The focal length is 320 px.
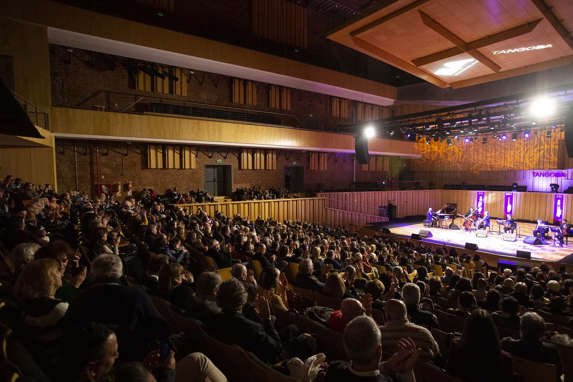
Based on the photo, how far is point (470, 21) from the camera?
6.25 m

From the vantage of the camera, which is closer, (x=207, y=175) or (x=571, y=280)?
(x=571, y=280)

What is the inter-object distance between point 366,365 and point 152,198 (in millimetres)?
12465

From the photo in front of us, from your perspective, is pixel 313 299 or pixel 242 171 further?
pixel 242 171

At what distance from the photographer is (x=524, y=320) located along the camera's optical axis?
2.43 m

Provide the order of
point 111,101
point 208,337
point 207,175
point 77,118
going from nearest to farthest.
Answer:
1. point 208,337
2. point 77,118
3. point 111,101
4. point 207,175

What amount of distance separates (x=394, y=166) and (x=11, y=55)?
2019 cm

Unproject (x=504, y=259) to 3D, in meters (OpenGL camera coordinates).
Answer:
(6.99, -2.21, -10.01)

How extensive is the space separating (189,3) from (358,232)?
42.8ft

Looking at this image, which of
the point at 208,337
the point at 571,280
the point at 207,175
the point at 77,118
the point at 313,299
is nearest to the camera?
the point at 208,337

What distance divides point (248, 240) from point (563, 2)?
7.11 metres

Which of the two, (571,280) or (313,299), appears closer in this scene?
(313,299)

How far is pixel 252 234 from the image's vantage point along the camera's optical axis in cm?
735

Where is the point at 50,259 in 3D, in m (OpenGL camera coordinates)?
(-1.50, -0.44, -2.12)

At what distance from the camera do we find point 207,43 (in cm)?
1302

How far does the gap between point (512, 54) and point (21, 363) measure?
9.64 m

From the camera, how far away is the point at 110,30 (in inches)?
438

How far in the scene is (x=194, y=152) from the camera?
14834mm

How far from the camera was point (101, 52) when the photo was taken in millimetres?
12597

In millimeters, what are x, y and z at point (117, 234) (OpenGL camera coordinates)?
(-2351, -615, -4613)

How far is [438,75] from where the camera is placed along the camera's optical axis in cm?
940

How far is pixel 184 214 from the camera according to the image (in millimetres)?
10529

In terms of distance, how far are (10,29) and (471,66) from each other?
1324 centimetres
